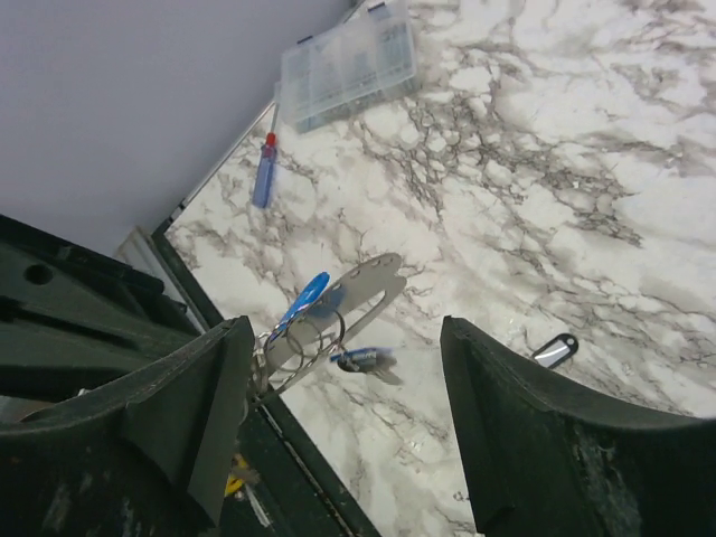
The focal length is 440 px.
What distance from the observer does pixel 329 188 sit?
0.600m

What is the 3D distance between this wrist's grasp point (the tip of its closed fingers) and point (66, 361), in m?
0.107

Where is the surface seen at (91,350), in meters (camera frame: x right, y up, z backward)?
(-0.103, -0.030, -0.165)

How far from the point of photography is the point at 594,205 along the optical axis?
445mm

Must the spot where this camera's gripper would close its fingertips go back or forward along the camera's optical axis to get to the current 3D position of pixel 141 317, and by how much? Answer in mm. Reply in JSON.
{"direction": "forward", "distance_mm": 25}

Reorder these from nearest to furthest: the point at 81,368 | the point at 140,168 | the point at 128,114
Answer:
the point at 81,368, the point at 128,114, the point at 140,168

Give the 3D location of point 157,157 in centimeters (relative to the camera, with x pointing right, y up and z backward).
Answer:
(-32.7, 18.3, -69.7)

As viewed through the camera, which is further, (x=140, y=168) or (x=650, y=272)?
(x=140, y=168)

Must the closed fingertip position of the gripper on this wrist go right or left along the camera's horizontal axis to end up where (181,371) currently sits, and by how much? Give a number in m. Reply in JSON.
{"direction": "left", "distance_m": 0.033}

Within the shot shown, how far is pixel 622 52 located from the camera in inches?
19.12

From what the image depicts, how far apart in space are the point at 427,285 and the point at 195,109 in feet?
1.562

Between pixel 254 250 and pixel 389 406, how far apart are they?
11.64 inches

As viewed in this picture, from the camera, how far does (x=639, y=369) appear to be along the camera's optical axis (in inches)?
15.07

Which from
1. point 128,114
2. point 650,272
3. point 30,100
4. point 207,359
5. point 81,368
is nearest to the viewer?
point 207,359

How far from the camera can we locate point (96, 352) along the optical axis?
0.166m

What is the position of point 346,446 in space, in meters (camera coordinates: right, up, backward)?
(-0.016, -0.189, -0.472)

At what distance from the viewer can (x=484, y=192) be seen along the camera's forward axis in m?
0.500

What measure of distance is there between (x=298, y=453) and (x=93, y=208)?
1.639 ft

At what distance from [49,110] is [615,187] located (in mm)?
691

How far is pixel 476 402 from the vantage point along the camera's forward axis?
109mm

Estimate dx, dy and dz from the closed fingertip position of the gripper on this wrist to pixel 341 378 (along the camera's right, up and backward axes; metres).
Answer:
(-0.017, -0.103, -0.352)

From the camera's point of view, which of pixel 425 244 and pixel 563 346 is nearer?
pixel 563 346

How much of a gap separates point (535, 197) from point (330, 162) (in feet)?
0.920

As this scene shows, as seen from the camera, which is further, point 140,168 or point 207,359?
point 140,168

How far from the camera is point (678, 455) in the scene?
0.141 ft

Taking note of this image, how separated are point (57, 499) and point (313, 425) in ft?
1.510

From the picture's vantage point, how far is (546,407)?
71 millimetres
